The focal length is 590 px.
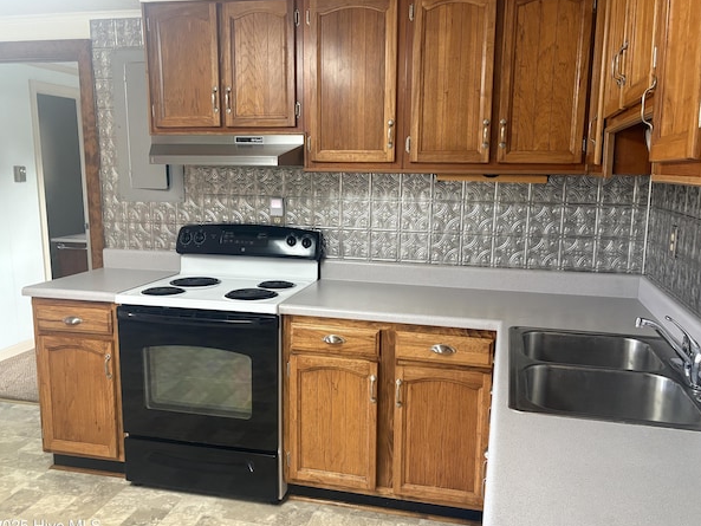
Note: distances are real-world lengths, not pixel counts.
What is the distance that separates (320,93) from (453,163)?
644 mm

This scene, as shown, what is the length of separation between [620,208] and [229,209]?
1882 mm

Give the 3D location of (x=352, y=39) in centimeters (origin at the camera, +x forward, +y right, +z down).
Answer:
(248, 1, -94)

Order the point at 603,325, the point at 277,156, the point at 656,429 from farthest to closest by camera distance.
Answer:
the point at 277,156
the point at 603,325
the point at 656,429

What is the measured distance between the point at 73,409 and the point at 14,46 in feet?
6.43

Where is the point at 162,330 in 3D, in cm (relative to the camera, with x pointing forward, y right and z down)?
(250, -80, 29)

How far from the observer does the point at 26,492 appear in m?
2.63

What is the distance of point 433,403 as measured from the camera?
2.33 metres

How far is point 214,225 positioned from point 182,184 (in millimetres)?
292

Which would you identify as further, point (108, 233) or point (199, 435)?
point (108, 233)

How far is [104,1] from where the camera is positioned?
2.78 meters

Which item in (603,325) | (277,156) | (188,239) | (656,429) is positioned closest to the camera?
(656,429)

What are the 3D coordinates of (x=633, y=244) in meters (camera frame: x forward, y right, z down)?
(2.62, 1.26, -0.08)

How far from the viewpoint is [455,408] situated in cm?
231

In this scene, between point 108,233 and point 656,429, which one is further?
point 108,233

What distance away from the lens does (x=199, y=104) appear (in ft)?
8.75

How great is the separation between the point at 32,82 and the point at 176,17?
2.32 metres

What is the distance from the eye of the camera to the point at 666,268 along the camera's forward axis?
2.28 m

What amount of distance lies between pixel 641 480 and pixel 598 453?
11 centimetres

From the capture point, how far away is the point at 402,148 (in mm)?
2502

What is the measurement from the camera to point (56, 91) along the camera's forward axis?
15.0 feet

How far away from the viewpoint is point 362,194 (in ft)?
9.45

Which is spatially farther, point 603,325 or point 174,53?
point 174,53
